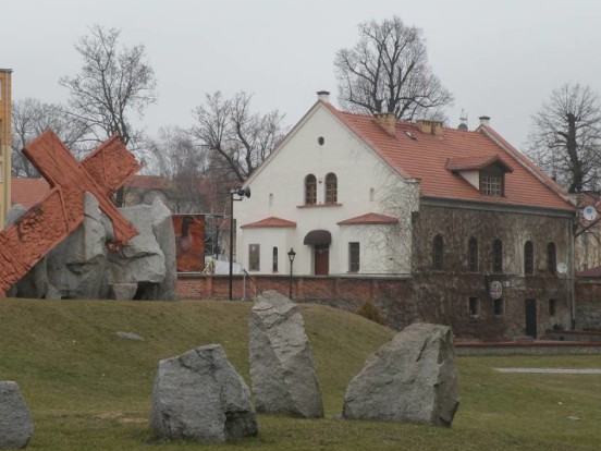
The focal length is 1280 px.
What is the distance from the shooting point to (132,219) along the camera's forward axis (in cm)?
3079

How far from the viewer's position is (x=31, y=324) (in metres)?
25.7

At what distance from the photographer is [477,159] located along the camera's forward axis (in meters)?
62.3

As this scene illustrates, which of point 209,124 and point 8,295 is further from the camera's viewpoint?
point 209,124

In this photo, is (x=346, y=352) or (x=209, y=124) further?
(x=209, y=124)

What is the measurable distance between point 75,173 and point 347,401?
1409 cm

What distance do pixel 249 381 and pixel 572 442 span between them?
9.95 m

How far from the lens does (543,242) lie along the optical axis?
65.4m

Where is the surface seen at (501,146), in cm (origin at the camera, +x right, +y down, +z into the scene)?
(1093, -429, 6958)

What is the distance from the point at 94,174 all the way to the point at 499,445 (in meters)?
16.9

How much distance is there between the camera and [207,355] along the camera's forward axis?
45.4ft

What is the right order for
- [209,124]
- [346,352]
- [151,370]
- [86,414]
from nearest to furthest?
[86,414] < [151,370] < [346,352] < [209,124]

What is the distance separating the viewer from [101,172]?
98.4 feet

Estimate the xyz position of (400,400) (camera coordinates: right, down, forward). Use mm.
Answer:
(1276, 2238, 16396)

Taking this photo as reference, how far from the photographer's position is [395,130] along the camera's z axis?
63170mm

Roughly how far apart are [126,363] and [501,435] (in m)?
10.9

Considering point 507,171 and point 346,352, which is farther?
point 507,171

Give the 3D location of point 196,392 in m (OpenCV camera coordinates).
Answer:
(-1.10, 1.77, 13.57)

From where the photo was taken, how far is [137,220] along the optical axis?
101ft

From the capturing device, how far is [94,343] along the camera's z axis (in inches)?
1020

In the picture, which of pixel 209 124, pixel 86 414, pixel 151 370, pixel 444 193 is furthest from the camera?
pixel 209 124

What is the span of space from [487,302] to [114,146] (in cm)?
3436

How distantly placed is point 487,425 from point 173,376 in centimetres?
768
